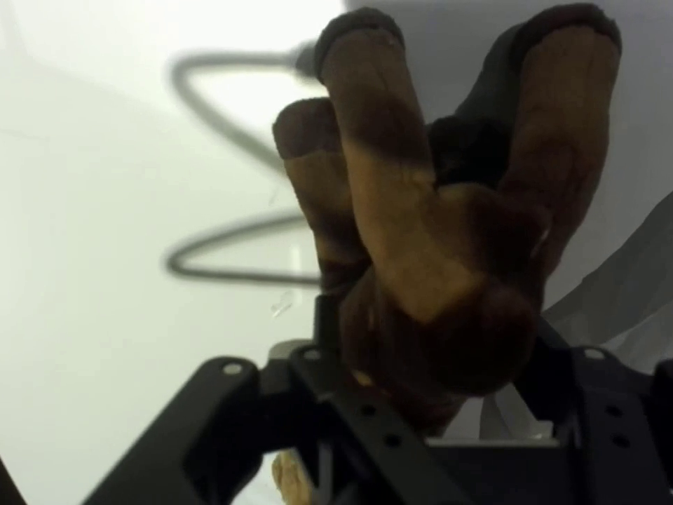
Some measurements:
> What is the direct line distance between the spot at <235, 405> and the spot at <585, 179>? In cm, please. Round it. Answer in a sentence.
The straight-line distance between the spot at <235, 405> and the spot at <585, 179> is 11 cm.
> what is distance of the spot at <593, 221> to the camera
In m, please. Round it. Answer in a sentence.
The spot at <593, 221> sits 0.21 m from the camera.
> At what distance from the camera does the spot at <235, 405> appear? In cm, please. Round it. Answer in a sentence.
From where the picture was taken, the spot at <235, 405> is about 10 cm away.
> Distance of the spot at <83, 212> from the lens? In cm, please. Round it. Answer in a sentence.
The distance between the lens and the spot at <83, 212> is 23 cm.
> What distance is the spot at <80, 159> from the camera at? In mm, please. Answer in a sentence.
The range from the camera to the spot at <80, 159> is 216 mm.
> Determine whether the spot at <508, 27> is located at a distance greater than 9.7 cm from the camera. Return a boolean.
true
